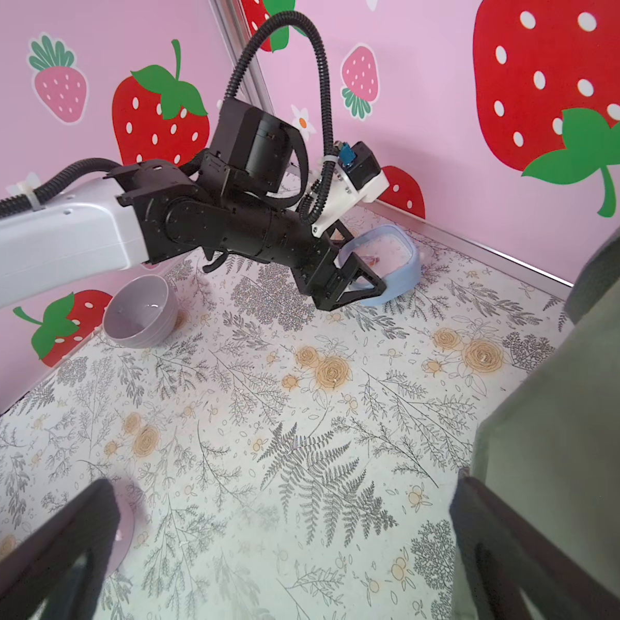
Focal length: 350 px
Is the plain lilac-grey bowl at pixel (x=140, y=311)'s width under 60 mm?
No
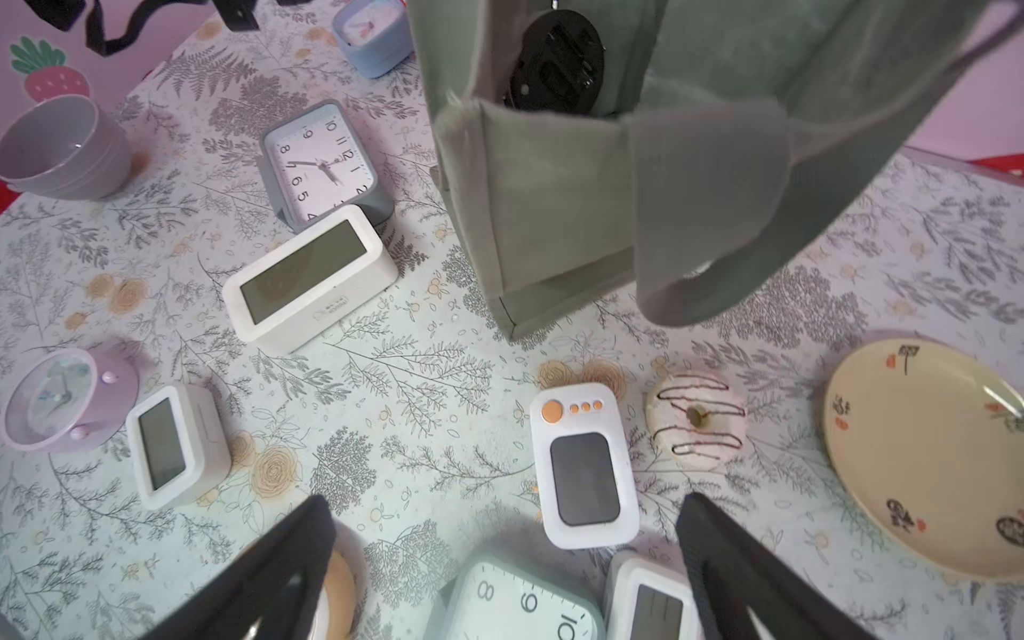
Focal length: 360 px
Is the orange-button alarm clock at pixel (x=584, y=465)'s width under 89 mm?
Yes
